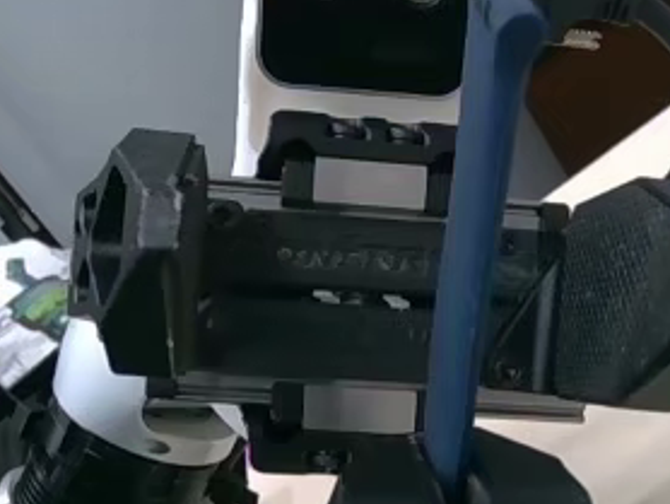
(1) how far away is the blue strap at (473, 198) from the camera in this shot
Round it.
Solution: Its depth is about 8 centimetres.
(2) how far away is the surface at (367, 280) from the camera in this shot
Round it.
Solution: Its depth is about 15 centimetres.
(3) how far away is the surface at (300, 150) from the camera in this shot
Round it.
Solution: Its depth is about 16 centimetres.
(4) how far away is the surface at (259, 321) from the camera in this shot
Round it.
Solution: Its depth is about 15 centimetres.
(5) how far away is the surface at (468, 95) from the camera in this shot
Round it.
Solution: Its depth is about 8 centimetres.
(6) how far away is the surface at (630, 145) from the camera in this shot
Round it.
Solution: Its depth is about 65 centimetres.
